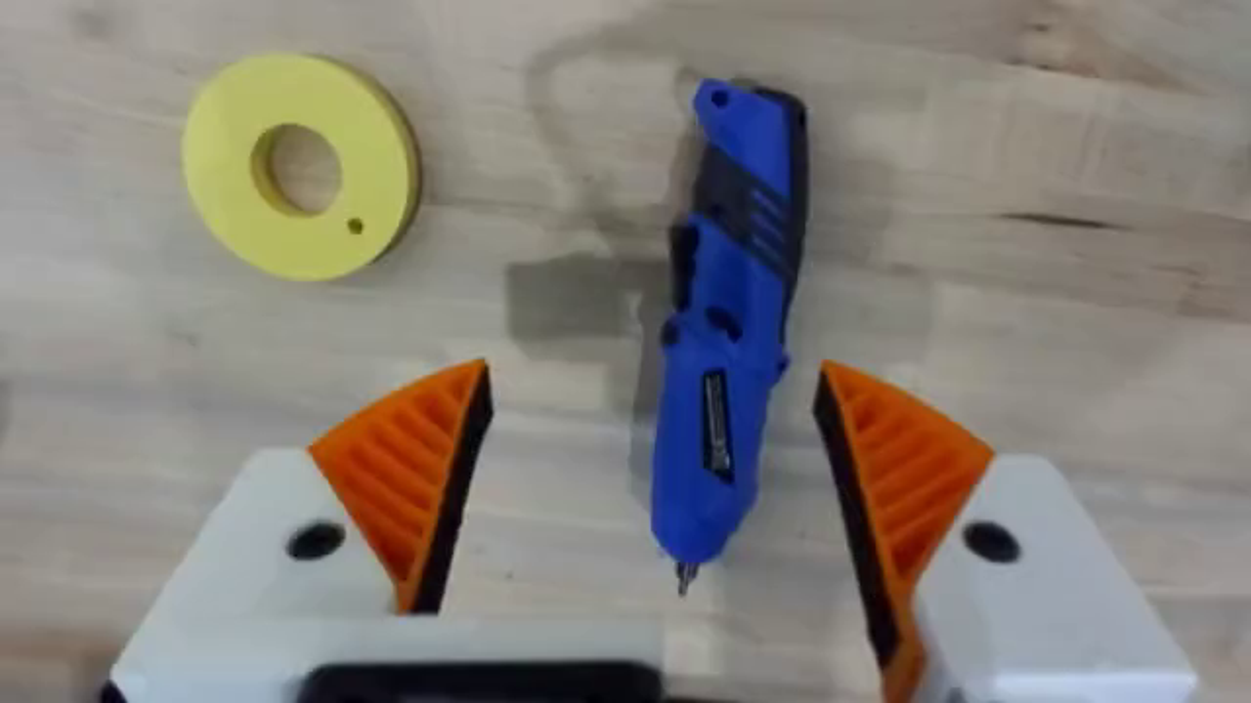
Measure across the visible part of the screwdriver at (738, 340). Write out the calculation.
Actual size ≈ 5.2 cm
Edge pixels: (663, 331), (787, 347)
Apparent size = √((787 − 663)² + (347 − 331)²) = 125 px
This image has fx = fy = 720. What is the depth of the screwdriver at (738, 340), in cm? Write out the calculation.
Distance = focal length × actual size / apparent size = 720 × 5.2 / 125 = 30.0 cm
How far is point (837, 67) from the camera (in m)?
0.29
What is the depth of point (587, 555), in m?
0.36
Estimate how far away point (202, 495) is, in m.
0.35
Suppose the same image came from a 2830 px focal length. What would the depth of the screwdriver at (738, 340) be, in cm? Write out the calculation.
Distance = focal length × actual size / apparent size = 2830 × 5.2 / 125 = 117.7 cm
